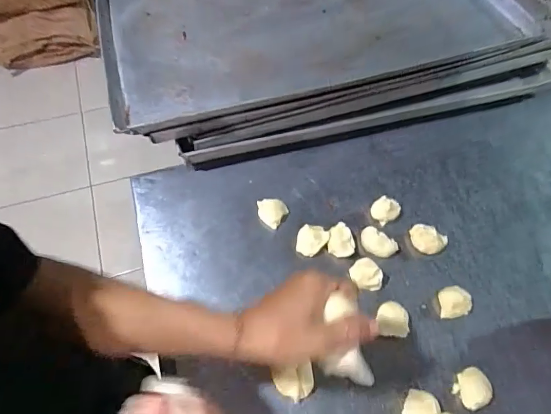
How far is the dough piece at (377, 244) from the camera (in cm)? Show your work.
Opposite edges: (362, 230), (396, 253)
True size ≈ 6.1 cm
Size in pixels = √((396 − 362)² + (253 − 230)²) = 41 px
Focal length ≈ 410 px
Depth = focal length × true size ÷ size in pixels = 410 × 6.1 ÷ 41 = 61.0 cm
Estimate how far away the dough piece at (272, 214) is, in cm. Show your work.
Opposite edges: (273, 198), (273, 231)
True size ≈ 4.9 cm
Size in pixels = 231 − 198 = 33 px
Depth = focal length × true size ÷ size in pixels = 410 × 4.9 ÷ 33 = 60.9 cm
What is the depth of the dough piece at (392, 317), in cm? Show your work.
Opposite edges: (392, 301), (392, 337)
True size ≈ 4.9 cm
Size in pixels = 337 − 301 = 36 px
Depth = focal length × true size ÷ size in pixels = 410 × 4.9 ÷ 36 = 55.8 cm
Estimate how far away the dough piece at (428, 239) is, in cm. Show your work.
Opposite edges: (409, 239), (447, 239)
True size ≈ 5.8 cm
Size in pixels = 447 − 409 = 38 px
Depth = focal length × true size ÷ size in pixels = 410 × 5.8 ÷ 38 = 62.6 cm
